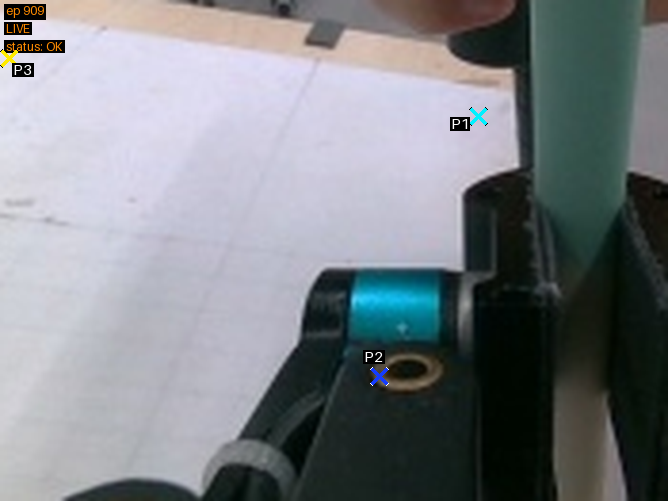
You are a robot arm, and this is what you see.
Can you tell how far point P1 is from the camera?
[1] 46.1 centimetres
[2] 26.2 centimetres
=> 1
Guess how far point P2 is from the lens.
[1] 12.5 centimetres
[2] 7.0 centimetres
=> 2
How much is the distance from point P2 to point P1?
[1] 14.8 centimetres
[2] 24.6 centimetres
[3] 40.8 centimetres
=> 3
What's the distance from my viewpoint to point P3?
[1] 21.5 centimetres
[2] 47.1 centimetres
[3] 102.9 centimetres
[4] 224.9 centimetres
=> 2
